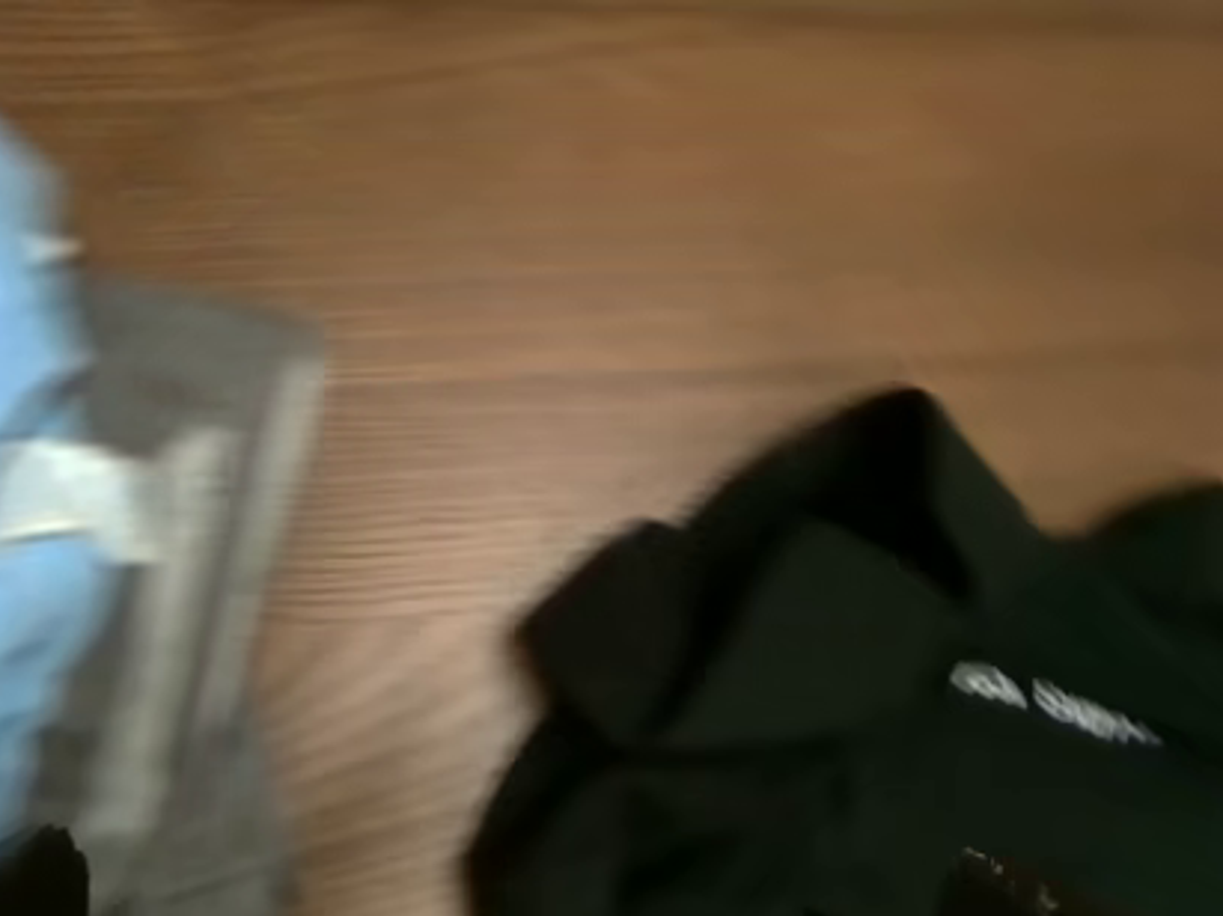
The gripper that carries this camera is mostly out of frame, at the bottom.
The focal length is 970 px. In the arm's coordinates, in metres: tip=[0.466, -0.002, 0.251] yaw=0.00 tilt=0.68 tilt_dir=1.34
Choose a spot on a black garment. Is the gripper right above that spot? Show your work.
Black garment: pixel (876, 682)
Going straight down, the gripper lands at: (384, 773)
Offset right in the picture ≈ 0.159 m
Offset up in the picture ≈ 0.031 m
Picture right, in the arm's axes = (cos(yaw), sin(yaw)) = (cos(0.00), sin(0.00)) = (1.000, 0.000)
Picture up, in the arm's axes = (-sin(yaw), cos(yaw)) = (0.000, 1.000)
Move = offset right × picture right + offset up × picture up = 0.159 × (1.000, 0.000) + 0.031 × (0.000, 1.000) = (0.159, 0.031) m
Target = tip + move = (0.466, -0.002) + (0.159, 0.031) = (0.625, 0.029) m
Length of the move = √(0.159² + 0.031²) = 0.162 m
Lined up (within 0.02 m)? 0.162 ≥ 0.02, so no
